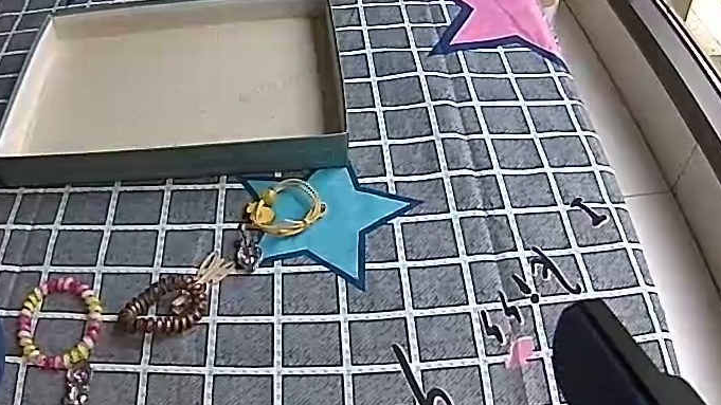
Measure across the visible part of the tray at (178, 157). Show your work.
True size ≈ 30.3 cm
Edges: (10, 98), (343, 79)
Size in pixels = √((343 - 10)² + (98 - 79)²) = 334 px
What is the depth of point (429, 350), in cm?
37.5
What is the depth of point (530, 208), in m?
0.44
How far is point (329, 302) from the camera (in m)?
0.41
